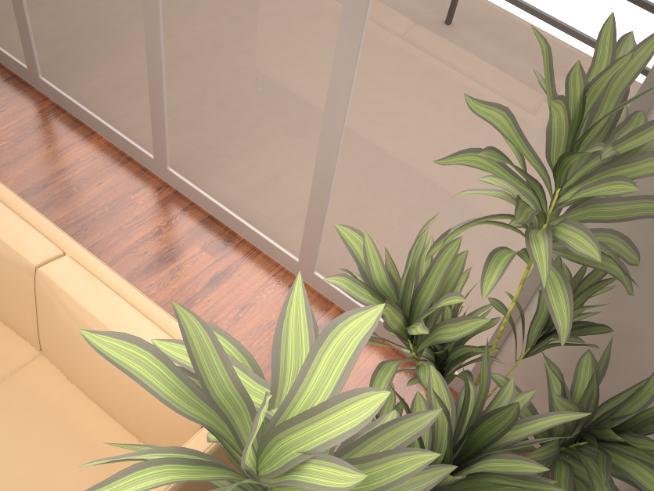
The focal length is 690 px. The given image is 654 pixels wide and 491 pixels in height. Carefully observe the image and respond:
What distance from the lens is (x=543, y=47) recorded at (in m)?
1.66

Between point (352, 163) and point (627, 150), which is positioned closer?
point (627, 150)

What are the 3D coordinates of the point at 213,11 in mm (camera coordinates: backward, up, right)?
(-2945, 940, -456)

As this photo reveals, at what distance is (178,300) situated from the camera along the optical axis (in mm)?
3395

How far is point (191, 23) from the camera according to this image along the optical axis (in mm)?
3073

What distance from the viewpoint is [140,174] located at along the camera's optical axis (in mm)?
3934

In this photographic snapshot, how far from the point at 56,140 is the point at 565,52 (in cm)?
293

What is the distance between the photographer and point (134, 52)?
11.3ft

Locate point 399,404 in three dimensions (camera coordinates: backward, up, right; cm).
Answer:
(-229, -54, 24)

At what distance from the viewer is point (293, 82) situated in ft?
9.41

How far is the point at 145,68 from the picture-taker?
3.46 meters

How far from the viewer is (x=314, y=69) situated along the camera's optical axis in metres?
2.76

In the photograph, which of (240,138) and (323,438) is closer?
(323,438)

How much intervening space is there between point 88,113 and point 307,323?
3348mm

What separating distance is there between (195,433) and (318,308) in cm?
137

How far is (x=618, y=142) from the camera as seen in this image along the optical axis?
1673 millimetres

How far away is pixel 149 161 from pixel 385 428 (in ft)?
10.3

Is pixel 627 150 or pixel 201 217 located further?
pixel 201 217

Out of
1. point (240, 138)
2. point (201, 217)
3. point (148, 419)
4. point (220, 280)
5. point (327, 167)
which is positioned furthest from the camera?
point (201, 217)

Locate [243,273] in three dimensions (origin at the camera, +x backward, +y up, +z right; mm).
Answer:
(-3567, -147, -428)

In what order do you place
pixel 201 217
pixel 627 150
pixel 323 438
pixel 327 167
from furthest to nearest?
pixel 201 217
pixel 327 167
pixel 627 150
pixel 323 438

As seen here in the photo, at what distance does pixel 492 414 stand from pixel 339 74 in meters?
1.60

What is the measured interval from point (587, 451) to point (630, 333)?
2.46 ft
